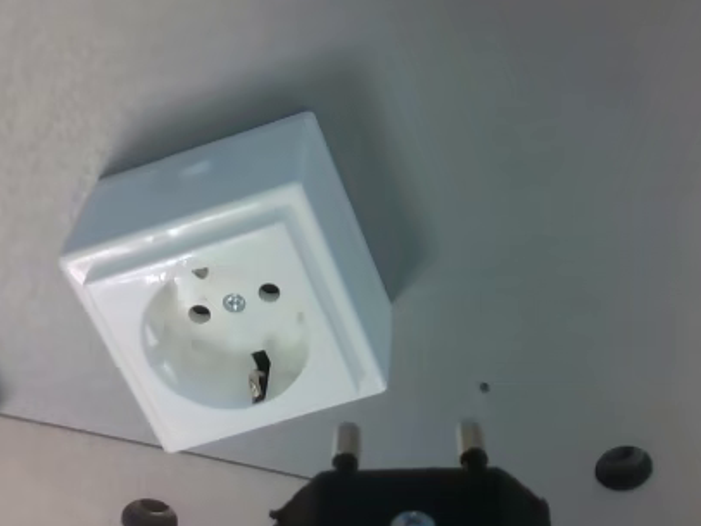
The estimated width of the white socket is 0.070 meters.
